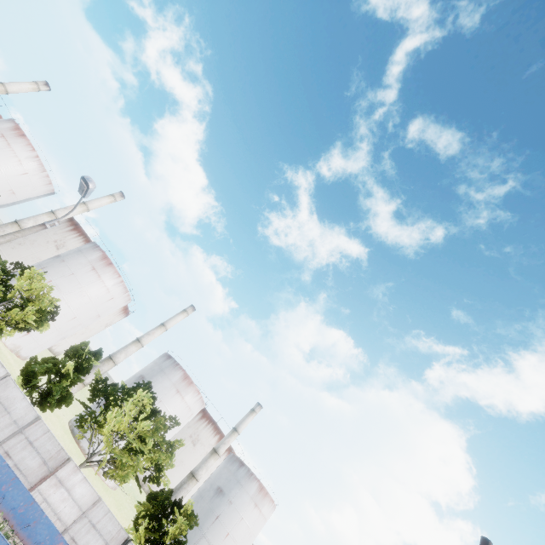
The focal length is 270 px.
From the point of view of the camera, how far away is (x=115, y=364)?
44750mm

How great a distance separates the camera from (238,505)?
47.8 m

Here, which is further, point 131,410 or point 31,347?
point 31,347

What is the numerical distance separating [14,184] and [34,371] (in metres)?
42.6

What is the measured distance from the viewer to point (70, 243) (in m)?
76.5

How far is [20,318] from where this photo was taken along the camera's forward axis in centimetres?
1797

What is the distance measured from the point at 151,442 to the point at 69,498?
16.9 feet

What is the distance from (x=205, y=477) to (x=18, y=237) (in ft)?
303

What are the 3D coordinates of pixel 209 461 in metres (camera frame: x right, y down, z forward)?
(-10.85, 32.71, 47.25)

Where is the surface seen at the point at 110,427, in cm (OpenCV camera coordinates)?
(-1180, 1131, 1983)

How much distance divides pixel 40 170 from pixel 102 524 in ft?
176

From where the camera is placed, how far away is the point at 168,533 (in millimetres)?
18953

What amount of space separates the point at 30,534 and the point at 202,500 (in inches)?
1803

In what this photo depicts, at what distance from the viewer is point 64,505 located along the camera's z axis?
15562mm

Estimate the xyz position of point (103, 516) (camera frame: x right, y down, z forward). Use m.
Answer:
(-10.11, 14.59, 16.30)

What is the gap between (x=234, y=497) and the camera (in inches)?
1902

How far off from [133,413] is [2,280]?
1367 centimetres

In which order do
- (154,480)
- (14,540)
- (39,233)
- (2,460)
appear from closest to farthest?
(14,540) → (2,460) → (154,480) → (39,233)

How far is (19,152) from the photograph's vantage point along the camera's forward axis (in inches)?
1745

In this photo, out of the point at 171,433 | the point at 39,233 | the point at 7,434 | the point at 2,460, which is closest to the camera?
the point at 2,460

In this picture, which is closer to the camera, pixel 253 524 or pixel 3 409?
pixel 3 409

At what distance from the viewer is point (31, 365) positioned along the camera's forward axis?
20.5 meters

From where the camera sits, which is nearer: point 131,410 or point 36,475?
point 36,475
